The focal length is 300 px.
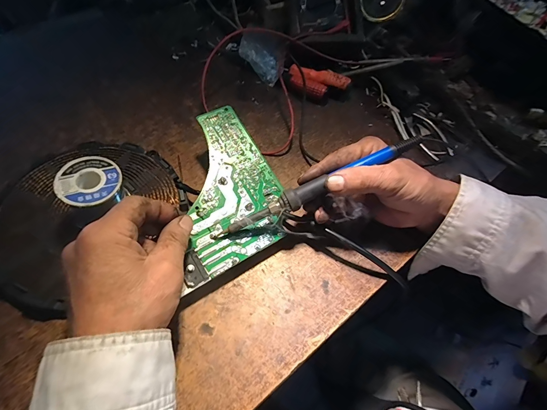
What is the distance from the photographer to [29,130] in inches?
14.59

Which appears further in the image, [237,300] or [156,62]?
[156,62]

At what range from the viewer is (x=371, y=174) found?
0.27 m

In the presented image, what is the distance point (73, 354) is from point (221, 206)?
169 millimetres

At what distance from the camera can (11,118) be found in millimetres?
377

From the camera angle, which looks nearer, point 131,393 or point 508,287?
point 131,393

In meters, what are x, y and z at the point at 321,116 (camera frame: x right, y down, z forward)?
(0.069, -0.129, 0.437)

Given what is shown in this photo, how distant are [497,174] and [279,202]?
1.104ft

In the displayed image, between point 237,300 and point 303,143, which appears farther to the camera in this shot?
point 303,143

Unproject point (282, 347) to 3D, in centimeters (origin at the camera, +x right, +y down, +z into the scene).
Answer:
(0.8, 13.0, 27.3)

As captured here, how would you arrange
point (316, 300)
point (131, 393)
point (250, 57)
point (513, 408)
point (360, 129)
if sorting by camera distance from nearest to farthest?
point (131, 393) < point (316, 300) < point (250, 57) < point (360, 129) < point (513, 408)

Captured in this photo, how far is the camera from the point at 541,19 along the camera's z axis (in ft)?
1.23

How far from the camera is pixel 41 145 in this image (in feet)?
1.19

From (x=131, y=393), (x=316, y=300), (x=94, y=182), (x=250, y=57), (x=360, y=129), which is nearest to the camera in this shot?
(x=131, y=393)

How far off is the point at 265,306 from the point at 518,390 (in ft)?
2.73

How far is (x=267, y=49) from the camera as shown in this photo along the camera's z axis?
0.41 meters

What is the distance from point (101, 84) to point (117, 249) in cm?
32.6

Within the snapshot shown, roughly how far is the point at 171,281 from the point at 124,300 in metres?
0.03

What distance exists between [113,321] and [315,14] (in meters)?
0.49

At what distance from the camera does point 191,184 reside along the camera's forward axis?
1.161 feet

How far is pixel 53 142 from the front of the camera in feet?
1.20

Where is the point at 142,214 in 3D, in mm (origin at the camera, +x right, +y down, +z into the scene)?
(-102, 8, 235)

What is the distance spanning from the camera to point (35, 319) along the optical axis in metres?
0.26
